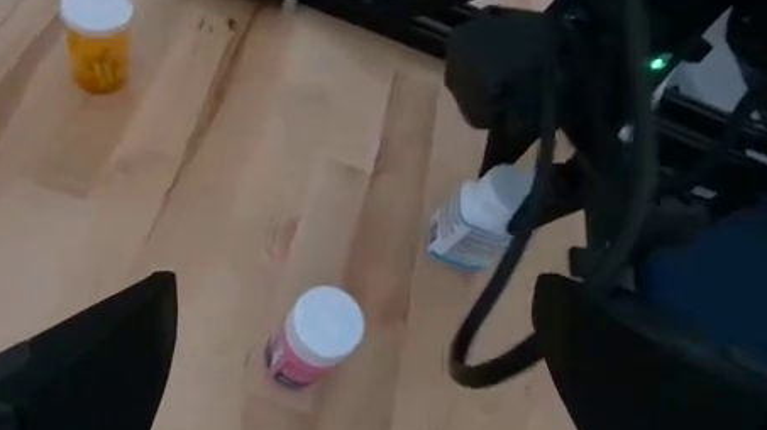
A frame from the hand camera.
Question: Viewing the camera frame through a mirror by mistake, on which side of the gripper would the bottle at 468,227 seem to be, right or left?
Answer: Left

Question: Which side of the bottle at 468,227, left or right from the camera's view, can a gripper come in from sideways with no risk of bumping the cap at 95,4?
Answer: Right

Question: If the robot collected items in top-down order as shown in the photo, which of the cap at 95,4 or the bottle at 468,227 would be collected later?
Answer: The bottle

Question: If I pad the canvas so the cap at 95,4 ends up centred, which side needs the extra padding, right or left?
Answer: Left

